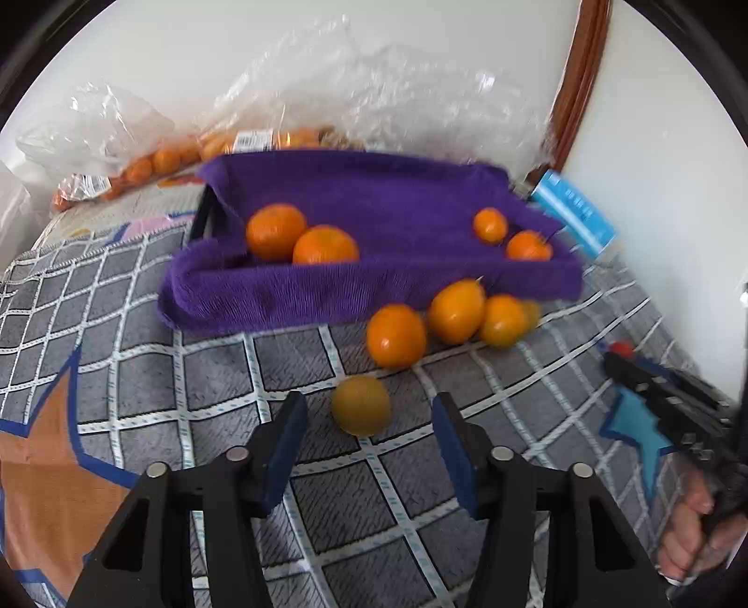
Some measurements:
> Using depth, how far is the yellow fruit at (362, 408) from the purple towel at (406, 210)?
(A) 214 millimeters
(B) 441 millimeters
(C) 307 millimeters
(A)
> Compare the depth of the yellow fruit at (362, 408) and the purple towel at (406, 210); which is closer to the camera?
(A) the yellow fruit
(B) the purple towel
(A)
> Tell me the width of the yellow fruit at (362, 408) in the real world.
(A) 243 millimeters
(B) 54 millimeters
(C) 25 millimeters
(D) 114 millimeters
(C)
